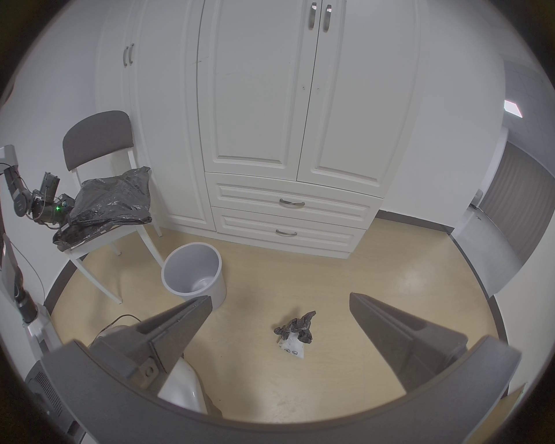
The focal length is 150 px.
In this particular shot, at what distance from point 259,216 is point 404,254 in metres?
1.119

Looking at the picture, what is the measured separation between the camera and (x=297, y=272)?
2.533 ft

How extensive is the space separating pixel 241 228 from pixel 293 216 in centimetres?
29.0

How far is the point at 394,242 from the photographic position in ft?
3.357

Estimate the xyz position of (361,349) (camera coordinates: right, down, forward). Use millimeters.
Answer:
(360, 544, 470)

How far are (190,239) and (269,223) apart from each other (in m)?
0.537

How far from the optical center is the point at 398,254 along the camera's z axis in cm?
91.9

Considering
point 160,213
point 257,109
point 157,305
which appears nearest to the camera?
point 257,109

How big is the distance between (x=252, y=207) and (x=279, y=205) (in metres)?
0.127

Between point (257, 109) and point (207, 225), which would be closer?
point (257, 109)

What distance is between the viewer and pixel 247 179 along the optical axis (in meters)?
0.599

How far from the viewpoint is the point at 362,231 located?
2.272ft

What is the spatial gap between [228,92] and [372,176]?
2.008 ft

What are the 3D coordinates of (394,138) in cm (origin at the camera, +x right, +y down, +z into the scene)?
(42.1, -30.3, 40.9)

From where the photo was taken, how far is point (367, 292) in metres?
0.697

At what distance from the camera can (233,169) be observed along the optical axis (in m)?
0.577

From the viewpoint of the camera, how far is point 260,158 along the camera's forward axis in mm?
539

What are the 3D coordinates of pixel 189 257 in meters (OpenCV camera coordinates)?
(-0.370, 0.144, 0.567)

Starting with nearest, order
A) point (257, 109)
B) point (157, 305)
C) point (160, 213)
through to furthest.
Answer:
point (257, 109), point (157, 305), point (160, 213)

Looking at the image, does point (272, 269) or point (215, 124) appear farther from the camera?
point (272, 269)

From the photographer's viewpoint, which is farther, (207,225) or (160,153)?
(207,225)

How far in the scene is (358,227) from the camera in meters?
0.682

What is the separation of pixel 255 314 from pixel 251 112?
2.571 feet
